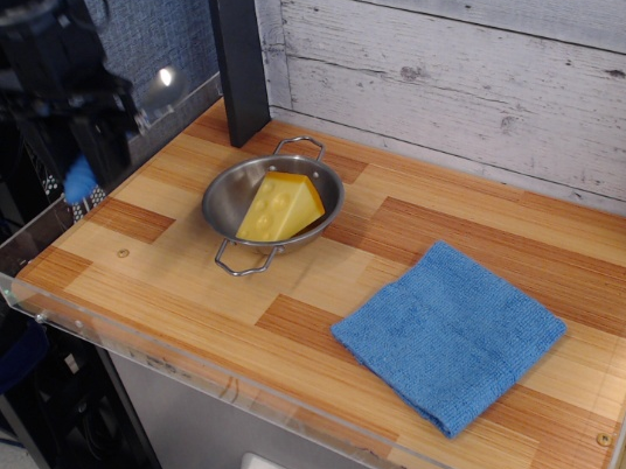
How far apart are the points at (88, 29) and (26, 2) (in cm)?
4.4
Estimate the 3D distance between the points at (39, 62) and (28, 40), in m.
0.01
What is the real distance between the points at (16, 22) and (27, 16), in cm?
0.6
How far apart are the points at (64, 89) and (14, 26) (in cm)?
4.2
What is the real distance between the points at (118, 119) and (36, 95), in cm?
4.5
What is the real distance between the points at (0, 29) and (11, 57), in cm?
2.6
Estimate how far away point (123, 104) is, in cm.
39.3
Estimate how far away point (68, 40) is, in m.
0.39
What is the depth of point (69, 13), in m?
0.39
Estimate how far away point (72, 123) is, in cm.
41.4
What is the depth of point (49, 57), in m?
0.38
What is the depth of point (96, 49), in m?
0.41
